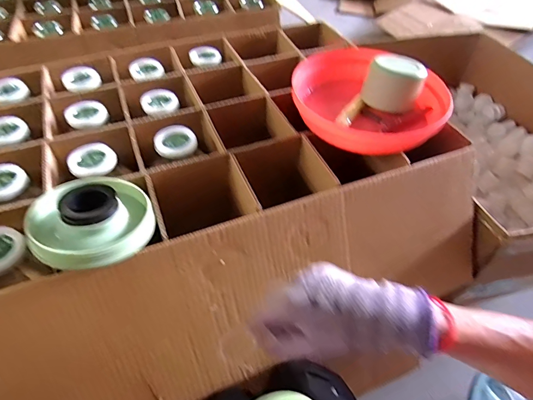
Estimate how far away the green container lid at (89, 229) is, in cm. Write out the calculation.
Edges: (23, 223), (156, 223)
Real size ≈ 14.7 cm
Apparent size = 156 − 23 = 133 px
Focal length ≈ 370 px
Distance from the camera = focal length × real size ÷ apparent size = 370 × 14.7 ÷ 133 = 40.9 cm
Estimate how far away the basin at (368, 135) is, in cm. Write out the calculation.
Edges: (293, 102), (453, 102)
Real size ≈ 25.3 cm
Apparent size = 453 − 293 = 160 px
Distance from the camera = focal length × real size ÷ apparent size = 370 × 25.3 ÷ 160 = 58.5 cm
